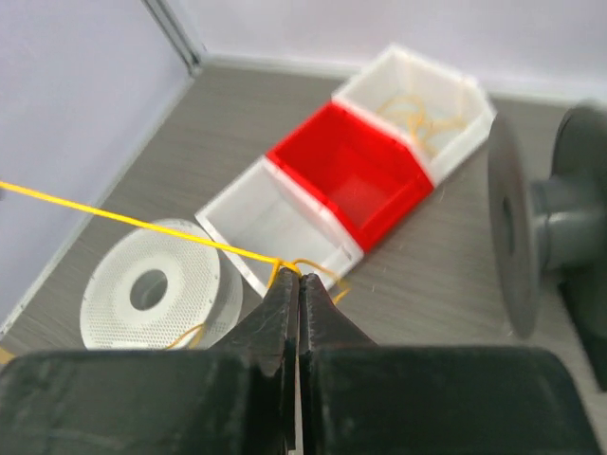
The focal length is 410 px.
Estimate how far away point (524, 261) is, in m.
0.301
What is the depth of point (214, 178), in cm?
66.1
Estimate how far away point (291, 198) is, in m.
0.546
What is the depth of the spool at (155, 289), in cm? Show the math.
Actual size ≈ 20.2 cm
Opposite edges: (86, 289), (241, 289)
Size in pixels = 241 − 86 = 155 px
Distance from the camera = focal length × actual size / size in pixels = 410 × 20.2 / 155 = 53.4 cm
